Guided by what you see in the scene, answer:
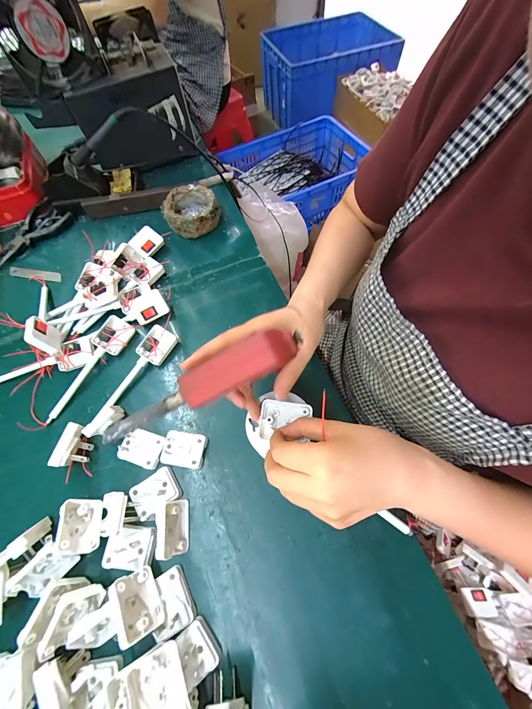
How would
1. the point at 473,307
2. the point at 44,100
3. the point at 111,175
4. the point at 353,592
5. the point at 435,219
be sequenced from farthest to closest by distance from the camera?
the point at 111,175, the point at 44,100, the point at 353,592, the point at 435,219, the point at 473,307

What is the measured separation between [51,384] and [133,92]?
0.47 m

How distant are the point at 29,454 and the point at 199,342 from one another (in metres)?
0.24

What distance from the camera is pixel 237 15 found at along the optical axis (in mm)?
1632

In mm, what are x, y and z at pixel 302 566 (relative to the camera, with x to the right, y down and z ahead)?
(37, 212, 272)

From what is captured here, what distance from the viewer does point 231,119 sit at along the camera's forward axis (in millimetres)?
1158

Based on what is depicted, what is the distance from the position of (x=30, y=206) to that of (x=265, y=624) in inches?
27.47

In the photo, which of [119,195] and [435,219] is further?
[119,195]

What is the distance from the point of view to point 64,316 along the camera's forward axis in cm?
38.1

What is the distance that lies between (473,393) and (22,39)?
66.5 cm

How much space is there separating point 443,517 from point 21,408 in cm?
48.3

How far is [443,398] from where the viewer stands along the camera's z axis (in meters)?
0.21

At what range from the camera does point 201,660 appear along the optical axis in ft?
0.77

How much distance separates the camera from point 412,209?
241mm

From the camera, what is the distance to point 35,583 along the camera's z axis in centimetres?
26.5

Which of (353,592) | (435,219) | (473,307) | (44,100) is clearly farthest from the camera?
(44,100)

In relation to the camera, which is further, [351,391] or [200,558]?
[351,391]

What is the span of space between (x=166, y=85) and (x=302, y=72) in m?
1.51

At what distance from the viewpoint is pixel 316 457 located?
7.44 inches

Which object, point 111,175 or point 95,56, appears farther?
point 111,175

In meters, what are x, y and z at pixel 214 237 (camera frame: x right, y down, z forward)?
(-0.088, -0.201, 0.466)

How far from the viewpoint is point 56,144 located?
1.662ft

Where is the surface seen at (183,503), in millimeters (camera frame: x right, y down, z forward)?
(-90, 161, 295)
